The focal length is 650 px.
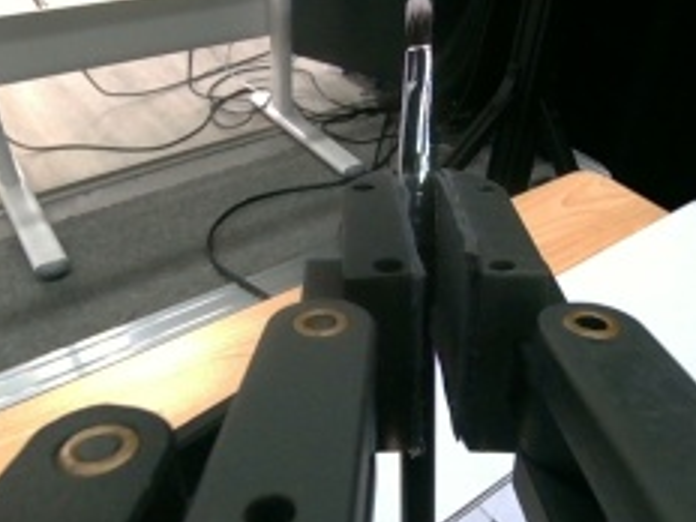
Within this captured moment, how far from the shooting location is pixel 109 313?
4.232ft

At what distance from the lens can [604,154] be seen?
1.50m

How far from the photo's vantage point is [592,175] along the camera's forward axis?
567 millimetres

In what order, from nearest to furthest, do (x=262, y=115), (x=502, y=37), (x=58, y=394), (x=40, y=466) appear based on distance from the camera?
1. (x=40, y=466)
2. (x=58, y=394)
3. (x=502, y=37)
4. (x=262, y=115)

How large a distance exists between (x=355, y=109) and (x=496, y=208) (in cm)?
193.0

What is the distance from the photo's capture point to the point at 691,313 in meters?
0.40

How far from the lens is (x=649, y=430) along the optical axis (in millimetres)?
60

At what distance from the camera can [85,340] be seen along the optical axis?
1.24m

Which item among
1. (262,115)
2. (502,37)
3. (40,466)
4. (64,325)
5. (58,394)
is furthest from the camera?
(262,115)

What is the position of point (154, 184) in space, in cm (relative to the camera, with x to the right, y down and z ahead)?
(-47.7, -18.8, 164.9)

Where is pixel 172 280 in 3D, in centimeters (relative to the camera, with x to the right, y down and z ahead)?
(-36.4, 4.2, 137.8)

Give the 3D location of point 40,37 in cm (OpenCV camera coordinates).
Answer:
(-63.8, -46.5, 140.5)

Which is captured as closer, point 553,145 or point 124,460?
point 124,460

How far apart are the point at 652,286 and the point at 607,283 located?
30mm

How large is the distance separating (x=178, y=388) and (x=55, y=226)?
1.27 m

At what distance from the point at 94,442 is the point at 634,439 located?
0.172ft

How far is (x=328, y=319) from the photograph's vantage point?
8.1 cm

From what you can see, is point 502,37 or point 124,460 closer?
point 124,460

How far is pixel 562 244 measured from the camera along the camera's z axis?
1.591ft

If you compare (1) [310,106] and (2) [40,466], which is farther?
(1) [310,106]

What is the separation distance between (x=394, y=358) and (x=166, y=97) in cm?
204.3

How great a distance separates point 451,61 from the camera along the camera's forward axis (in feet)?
5.42

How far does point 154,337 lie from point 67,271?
0.28 metres
